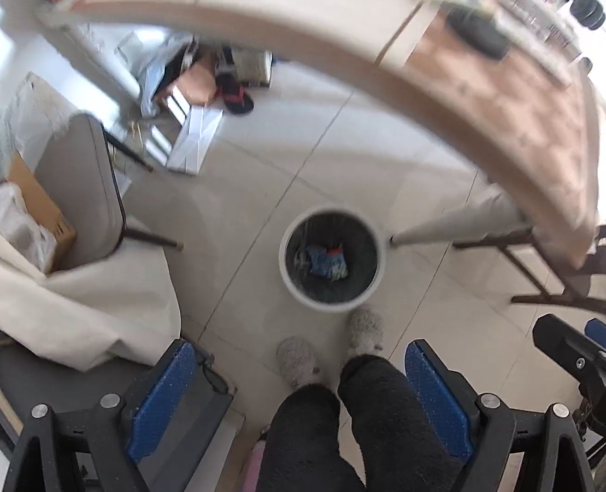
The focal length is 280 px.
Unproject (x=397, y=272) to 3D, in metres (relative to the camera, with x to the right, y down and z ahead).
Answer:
(0.329, 0.090, 0.945)

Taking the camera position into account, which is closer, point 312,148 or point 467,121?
point 467,121

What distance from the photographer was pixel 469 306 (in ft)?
3.080

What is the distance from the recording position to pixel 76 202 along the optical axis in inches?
18.89

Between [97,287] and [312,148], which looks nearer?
[97,287]

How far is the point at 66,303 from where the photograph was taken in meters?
0.369

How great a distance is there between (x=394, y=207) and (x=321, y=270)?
14.26 inches

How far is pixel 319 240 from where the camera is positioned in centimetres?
81.7

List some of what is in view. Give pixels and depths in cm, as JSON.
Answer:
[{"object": "blue-and-red wrapper", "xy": [326, 263], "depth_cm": 84.2}]

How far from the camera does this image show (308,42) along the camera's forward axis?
222 millimetres

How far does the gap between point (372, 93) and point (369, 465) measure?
52.0 centimetres

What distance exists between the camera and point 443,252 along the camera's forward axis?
95.3 cm

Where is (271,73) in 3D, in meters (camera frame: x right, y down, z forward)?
(-0.125, -0.717, 1.006)

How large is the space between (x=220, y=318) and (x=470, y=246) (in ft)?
2.982

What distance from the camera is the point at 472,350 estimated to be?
92.5cm

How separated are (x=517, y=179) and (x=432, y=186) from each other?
81.5cm

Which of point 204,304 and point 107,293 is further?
point 204,304

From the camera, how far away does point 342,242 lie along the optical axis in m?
0.815
